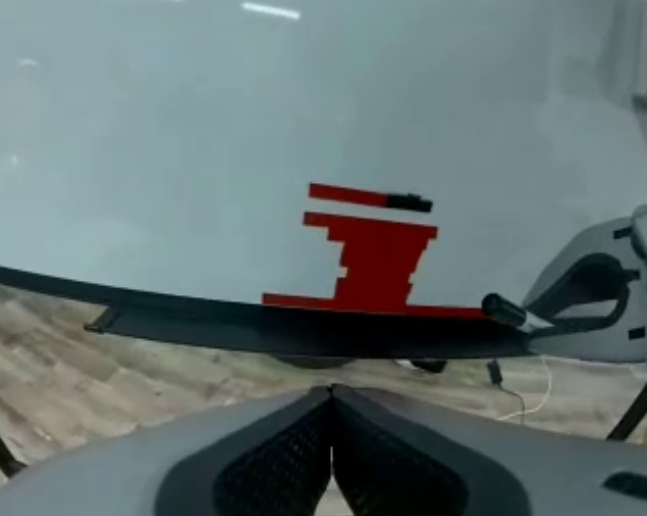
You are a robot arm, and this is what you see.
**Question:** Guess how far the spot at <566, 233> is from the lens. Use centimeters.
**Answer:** Approximately 25.0 cm.

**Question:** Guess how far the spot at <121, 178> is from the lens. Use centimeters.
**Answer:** Approximately 19.9 cm.

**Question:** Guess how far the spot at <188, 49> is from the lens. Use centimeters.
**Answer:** Approximately 16.9 cm.

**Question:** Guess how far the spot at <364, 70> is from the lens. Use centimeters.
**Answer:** Approximately 18.5 cm.

